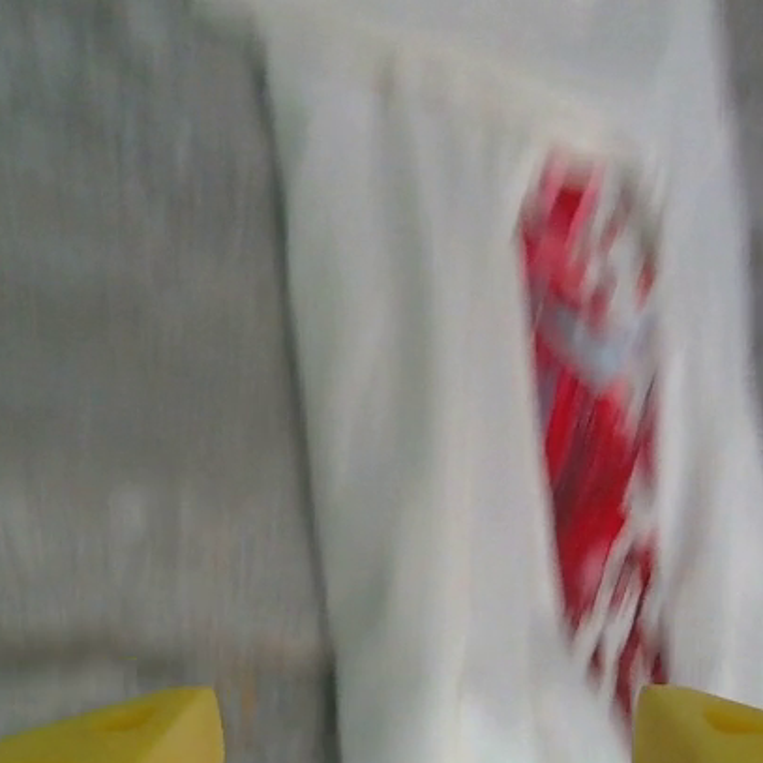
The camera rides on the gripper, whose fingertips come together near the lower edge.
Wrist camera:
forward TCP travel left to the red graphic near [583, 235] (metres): 0.262
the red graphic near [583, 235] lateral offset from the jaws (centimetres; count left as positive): -6.9
